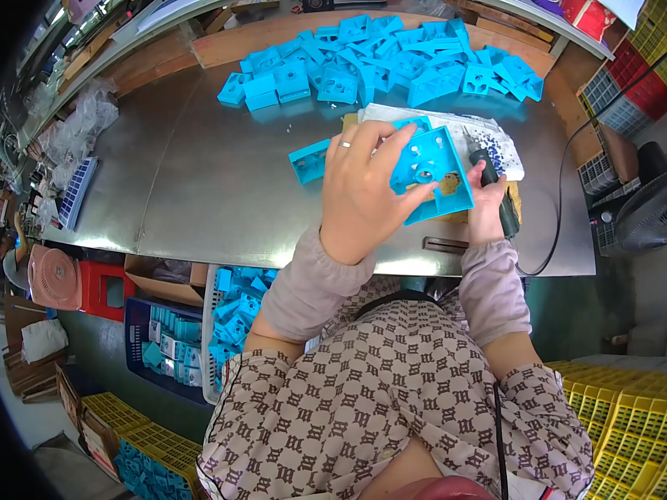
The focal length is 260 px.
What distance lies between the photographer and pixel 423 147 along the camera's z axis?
0.231m

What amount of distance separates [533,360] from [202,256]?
2.063 ft

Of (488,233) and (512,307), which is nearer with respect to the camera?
(512,307)

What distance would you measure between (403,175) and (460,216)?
0.248 meters

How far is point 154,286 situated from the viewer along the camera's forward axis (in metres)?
1.127

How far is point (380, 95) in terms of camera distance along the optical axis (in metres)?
0.574

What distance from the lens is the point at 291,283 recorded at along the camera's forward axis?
0.284 meters

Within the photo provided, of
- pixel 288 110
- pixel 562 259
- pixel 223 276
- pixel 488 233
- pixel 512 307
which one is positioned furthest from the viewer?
pixel 223 276

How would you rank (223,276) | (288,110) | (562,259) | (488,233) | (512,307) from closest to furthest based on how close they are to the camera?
(512,307)
(488,233)
(562,259)
(288,110)
(223,276)

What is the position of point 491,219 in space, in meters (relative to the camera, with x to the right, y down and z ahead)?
(0.247, -0.048, 0.348)

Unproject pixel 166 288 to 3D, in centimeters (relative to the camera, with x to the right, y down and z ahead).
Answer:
(-88.0, 20.5, 113.0)

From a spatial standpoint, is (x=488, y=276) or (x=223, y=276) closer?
(x=488, y=276)

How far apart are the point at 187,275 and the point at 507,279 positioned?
45.15 inches

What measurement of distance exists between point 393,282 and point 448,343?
0.423m

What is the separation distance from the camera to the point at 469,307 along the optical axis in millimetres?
344

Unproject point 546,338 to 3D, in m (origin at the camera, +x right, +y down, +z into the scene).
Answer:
(1.172, 0.516, 1.006)

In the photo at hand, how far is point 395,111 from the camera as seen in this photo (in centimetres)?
48.2

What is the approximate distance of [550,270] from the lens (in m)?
0.407

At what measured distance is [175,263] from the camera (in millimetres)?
1043

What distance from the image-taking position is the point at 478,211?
0.356 meters

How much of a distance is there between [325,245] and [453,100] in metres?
0.601

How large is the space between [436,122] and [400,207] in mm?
364
